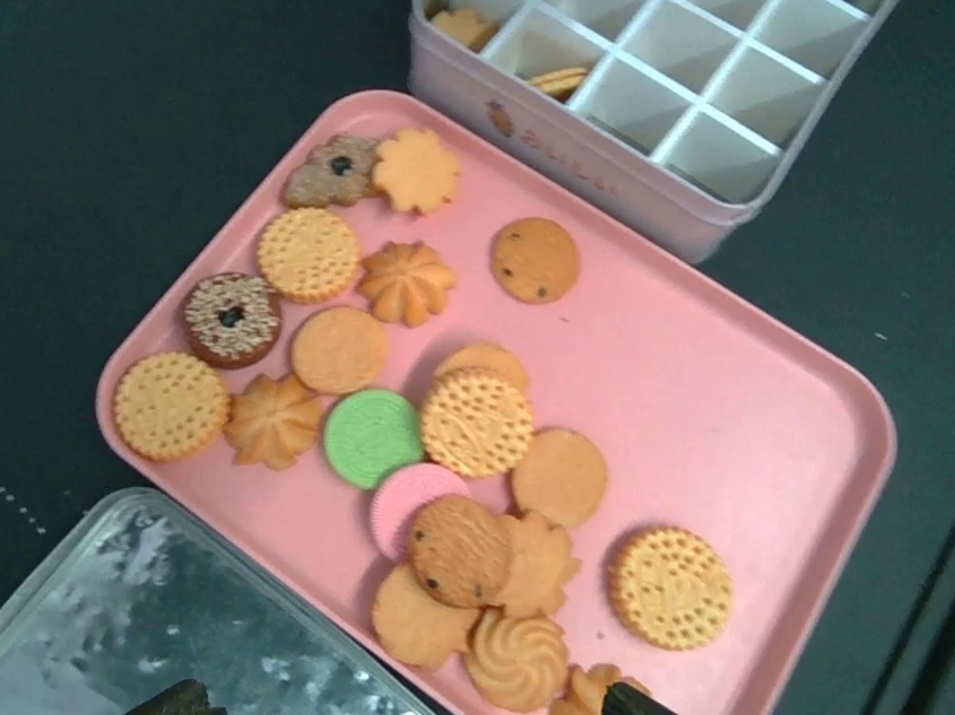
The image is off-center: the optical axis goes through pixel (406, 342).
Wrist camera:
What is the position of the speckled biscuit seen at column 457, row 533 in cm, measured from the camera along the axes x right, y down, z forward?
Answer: (2.1, 7.6, 27.2)
